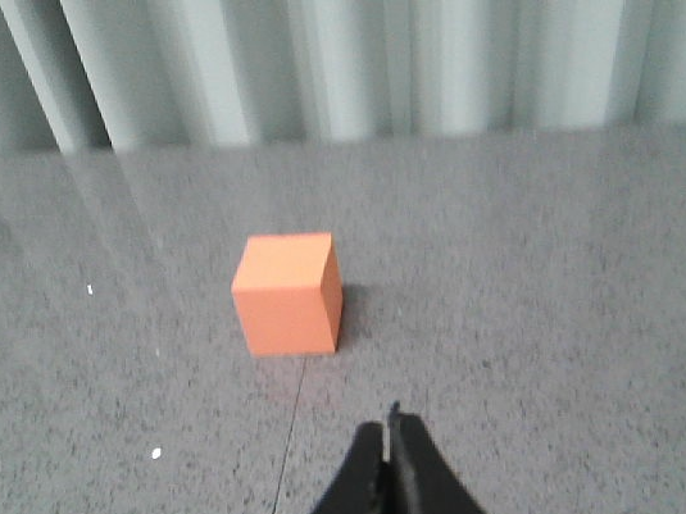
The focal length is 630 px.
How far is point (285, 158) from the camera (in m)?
0.680
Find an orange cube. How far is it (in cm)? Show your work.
Location: (287, 295)
Endpoints: (285, 234), (289, 352)
Span in the image = sqrt((289 - 285)^2 + (352 - 234)^2) = 118 px
True span: about 8.3 cm
Depth = focal length * true span / span in the image = 630 * 8.3 / 118 = 44.3 cm
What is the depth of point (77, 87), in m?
0.719
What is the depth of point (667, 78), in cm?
67.5
